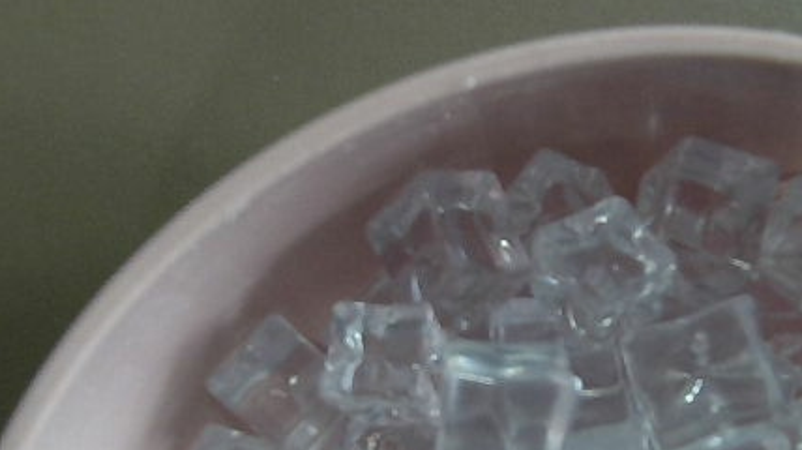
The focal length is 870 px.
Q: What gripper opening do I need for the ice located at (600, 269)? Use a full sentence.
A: The real-world width of the ice located at (600, 269) is close to 24 mm.
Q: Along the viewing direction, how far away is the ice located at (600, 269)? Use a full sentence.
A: From the lens, the ice located at (600, 269) is about 154 mm away.
